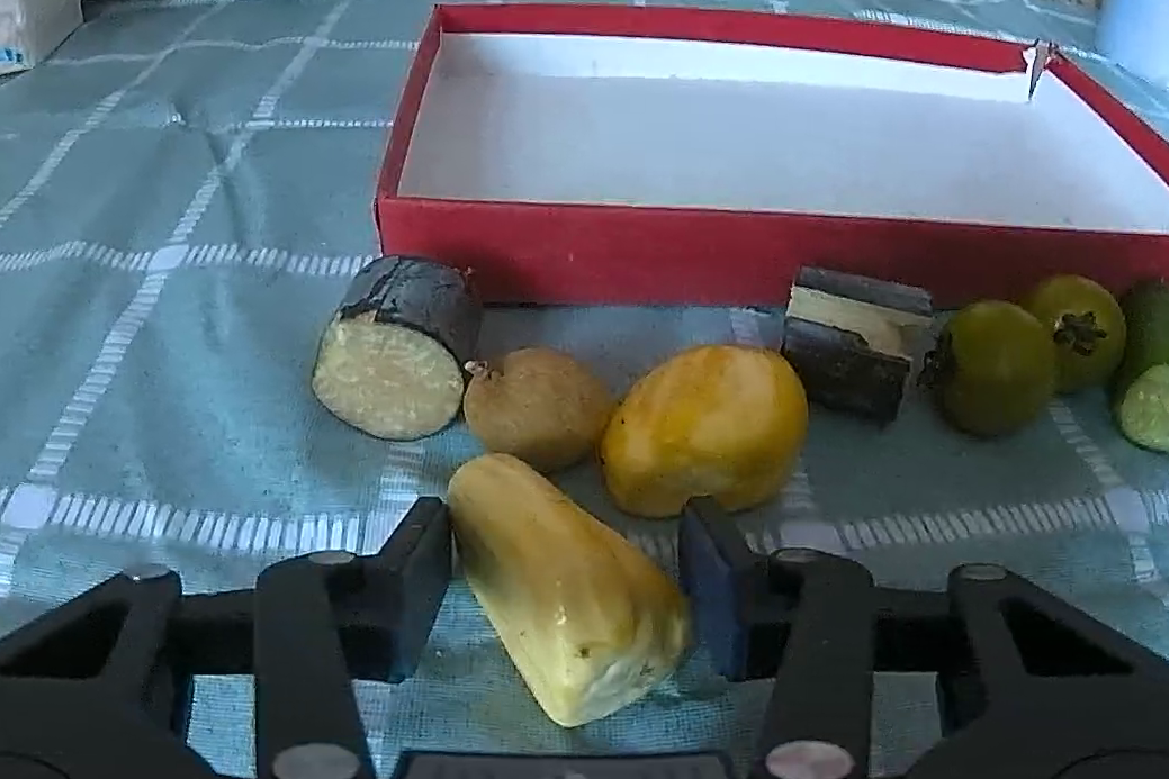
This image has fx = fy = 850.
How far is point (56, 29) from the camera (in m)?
0.431
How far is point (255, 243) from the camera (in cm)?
26.0
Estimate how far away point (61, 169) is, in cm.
30.2
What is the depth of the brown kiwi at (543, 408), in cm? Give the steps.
True span ≈ 3.2 cm
Endpoints: (469, 378), (602, 432)
Apparent span = √((602 - 469)² + (432 - 378)²) = 144 px
Distance = focal length × true span / apparent span = 850 × 3.2 / 144 = 18.9 cm
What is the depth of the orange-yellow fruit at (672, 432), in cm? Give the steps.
True span ≈ 4.5 cm
Endpoints: (599, 440), (806, 419)
Apparent span = √((806 - 599)² + (440 - 419)²) = 208 px
Distance = focal length × true span / apparent span = 850 × 4.5 / 208 = 18.4 cm
